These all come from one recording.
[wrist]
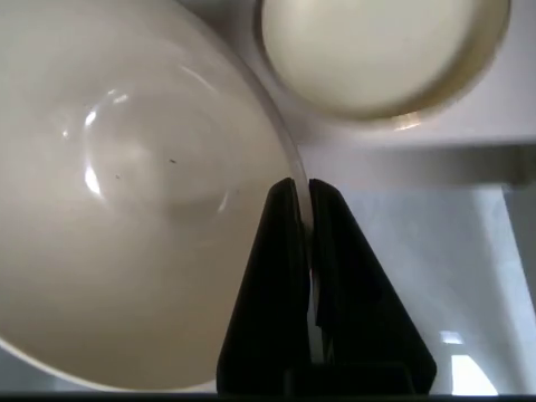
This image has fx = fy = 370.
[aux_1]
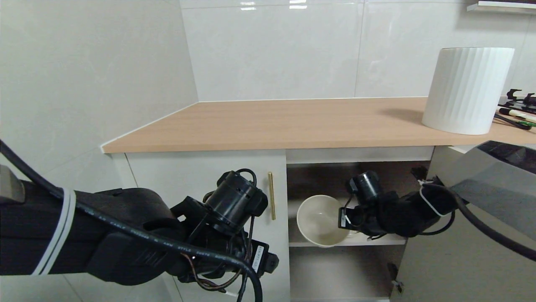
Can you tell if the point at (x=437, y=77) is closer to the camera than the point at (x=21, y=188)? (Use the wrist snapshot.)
no
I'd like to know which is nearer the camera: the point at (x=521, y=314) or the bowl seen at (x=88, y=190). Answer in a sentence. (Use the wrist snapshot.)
It looks like the bowl seen at (x=88, y=190) is nearer.
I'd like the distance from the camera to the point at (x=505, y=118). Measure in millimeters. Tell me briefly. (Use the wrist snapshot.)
Looks like 239 mm.
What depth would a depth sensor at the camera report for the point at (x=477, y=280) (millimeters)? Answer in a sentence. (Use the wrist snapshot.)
The depth is 602 mm.
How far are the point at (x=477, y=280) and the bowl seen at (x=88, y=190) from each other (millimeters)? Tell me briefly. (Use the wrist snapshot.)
approx 621 mm
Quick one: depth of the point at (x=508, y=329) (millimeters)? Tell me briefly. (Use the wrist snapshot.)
Depth: 583 mm.
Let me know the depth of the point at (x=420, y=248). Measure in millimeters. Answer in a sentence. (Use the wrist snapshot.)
It's 630 mm away.
